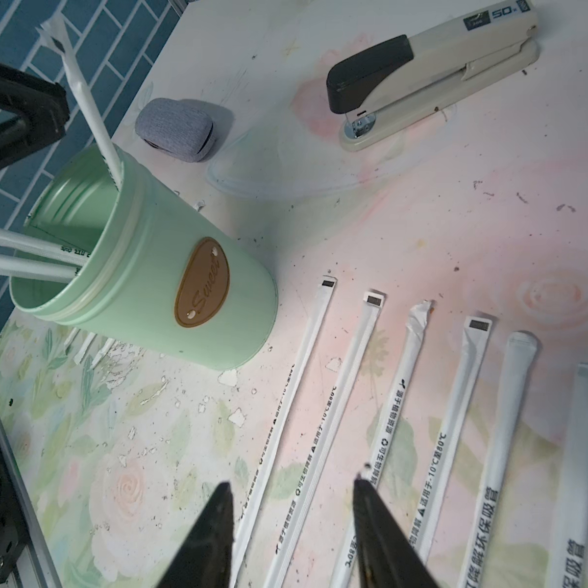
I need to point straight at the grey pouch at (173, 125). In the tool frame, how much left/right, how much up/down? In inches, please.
5.7 in left, then 3.6 in up
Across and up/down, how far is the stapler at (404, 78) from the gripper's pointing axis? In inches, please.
3.6 in right, then 4.7 in up
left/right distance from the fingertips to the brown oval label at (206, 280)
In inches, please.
2.1 in left
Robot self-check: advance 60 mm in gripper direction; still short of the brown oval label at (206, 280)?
yes
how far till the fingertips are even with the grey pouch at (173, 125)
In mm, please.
409 mm
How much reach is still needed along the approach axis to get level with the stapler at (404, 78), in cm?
23.9 cm
